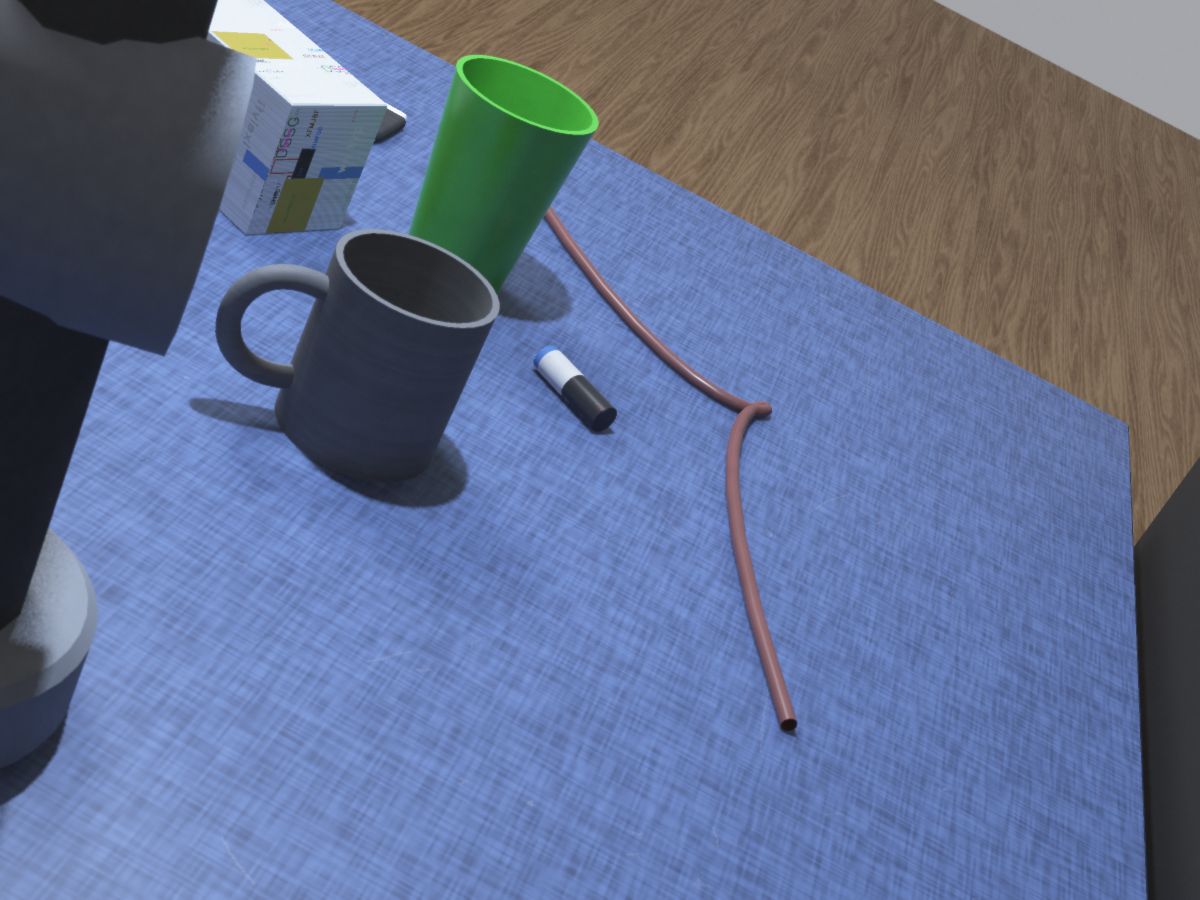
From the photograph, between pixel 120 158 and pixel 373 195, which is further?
pixel 373 195

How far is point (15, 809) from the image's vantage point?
488 mm

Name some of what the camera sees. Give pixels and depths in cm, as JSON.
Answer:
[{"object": "mug", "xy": [370, 351], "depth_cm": 66.4}, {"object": "battery", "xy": [575, 388], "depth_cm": 80.8}]

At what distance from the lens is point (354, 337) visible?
0.664 m

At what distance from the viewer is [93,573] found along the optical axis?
1.908ft

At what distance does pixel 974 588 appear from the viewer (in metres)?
0.837

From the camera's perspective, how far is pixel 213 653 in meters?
0.574

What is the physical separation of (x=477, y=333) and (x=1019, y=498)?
1.296 ft

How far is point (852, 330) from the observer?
3.416ft

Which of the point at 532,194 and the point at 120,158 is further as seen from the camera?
the point at 532,194

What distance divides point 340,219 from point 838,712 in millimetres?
356

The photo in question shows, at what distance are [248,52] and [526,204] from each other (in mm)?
149

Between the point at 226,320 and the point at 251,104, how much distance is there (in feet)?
0.574

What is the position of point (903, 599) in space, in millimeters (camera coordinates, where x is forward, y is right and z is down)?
(799, 141, 70)

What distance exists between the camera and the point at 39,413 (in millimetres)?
444

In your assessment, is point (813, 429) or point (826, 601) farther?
point (813, 429)

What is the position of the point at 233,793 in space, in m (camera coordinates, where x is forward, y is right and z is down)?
(0.527, -0.113, 0.106)

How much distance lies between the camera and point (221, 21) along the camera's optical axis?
82.8 centimetres
